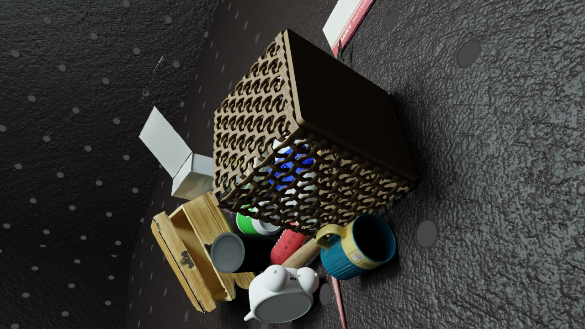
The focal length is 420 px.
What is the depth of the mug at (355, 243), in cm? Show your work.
Opposite edges: (320, 257), (393, 233)
True size parallel to the image plane ≈ 12.7 cm
Size in pixels = √((393 - 320)² + (257 - 233)²) = 77 px
Distance from the camera = focal length × true size / size in pixels = 420 × 12.7 / 77 = 69.3 cm
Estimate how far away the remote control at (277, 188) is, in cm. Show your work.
Opposite edges: (256, 182), (291, 175)
True size parallel to the image plane ≈ 9.0 cm
Size in pixels = √((291 - 256)² + (182 - 175)²) = 36 px
Distance from the camera = focal length × true size / size in pixels = 420 × 9.0 / 36 = 105.0 cm
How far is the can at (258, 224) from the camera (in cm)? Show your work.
Opposite edges: (235, 216), (279, 231)
True size parallel to the image plane ≈ 12.0 cm
Size in pixels = √((279 - 235)² + (231 - 216)²) = 46 px
Distance from the camera = focal length × true size / size in pixels = 420 × 12.0 / 46 = 109.6 cm
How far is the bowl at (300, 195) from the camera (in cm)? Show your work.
Opposite edges: (282, 200), (314, 171)
True size parallel to the image plane ≈ 9.4 cm
Size in pixels = √((314 - 282)² + (200 - 171)²) = 43 px
Distance from the camera = focal length × true size / size in pixels = 420 × 9.4 / 43 = 91.8 cm
